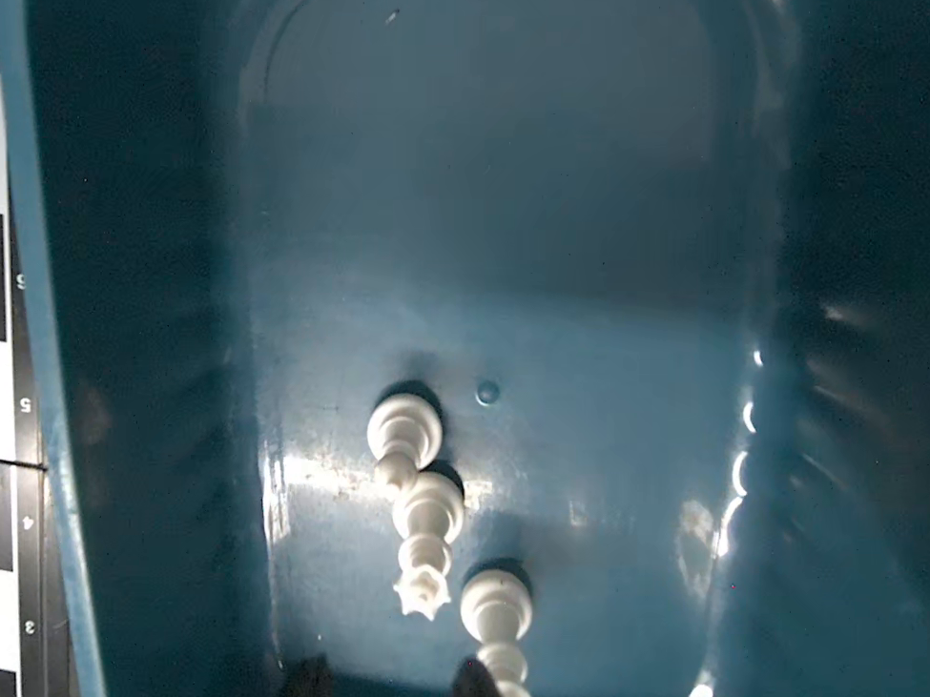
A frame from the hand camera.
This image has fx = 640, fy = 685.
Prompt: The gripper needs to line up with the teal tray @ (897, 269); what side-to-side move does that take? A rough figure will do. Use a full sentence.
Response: The lateral offset of the teal tray @ (897, 269) from the gripper fingertips is 10 centimeters right.

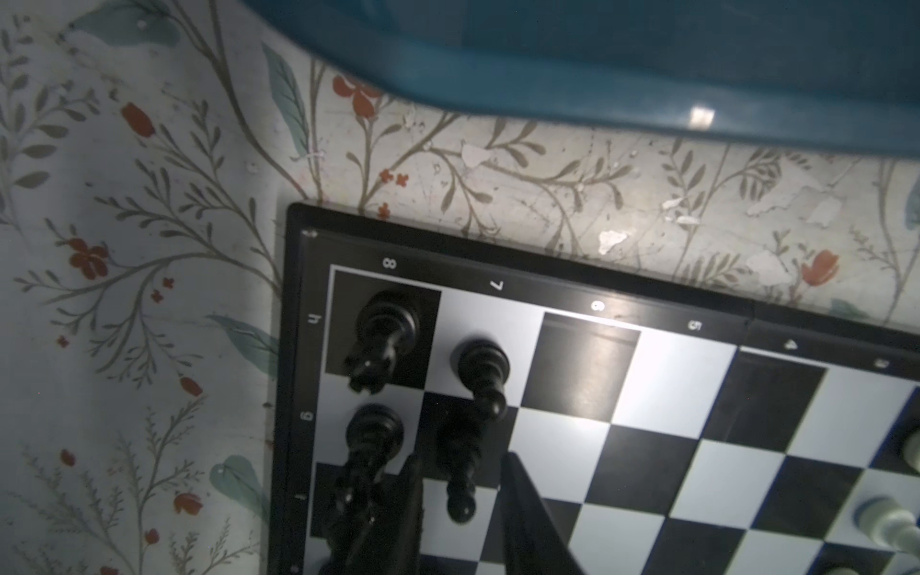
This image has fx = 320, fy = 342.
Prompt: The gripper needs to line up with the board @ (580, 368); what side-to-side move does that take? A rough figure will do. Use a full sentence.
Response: The lateral offset of the board @ (580, 368) from the gripper fingertips is 4 centimeters right.

